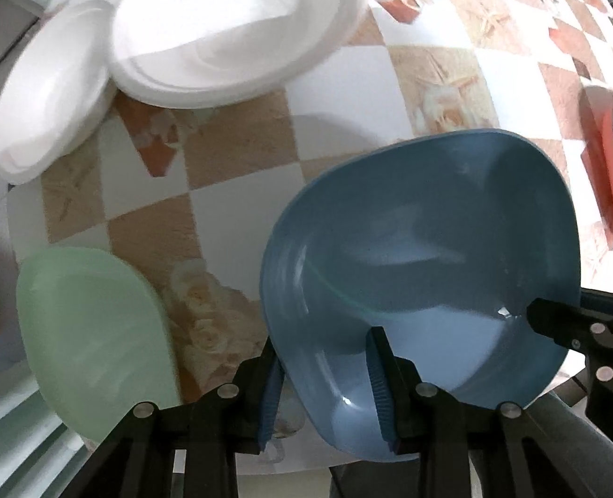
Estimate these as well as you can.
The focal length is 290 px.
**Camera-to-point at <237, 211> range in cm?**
The depth is 13.5 cm.

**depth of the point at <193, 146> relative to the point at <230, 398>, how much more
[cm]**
Roughly 6.1 cm.

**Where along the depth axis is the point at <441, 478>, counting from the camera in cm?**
Roughly 4.0 cm from the viewpoint.

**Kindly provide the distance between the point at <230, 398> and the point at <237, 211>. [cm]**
Estimated: 8.8 cm.

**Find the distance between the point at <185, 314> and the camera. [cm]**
Roughly 14.2 cm from the viewpoint.

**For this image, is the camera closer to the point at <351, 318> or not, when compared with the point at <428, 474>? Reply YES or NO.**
NO

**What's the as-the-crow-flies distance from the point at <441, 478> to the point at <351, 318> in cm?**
I get 8.1 cm.

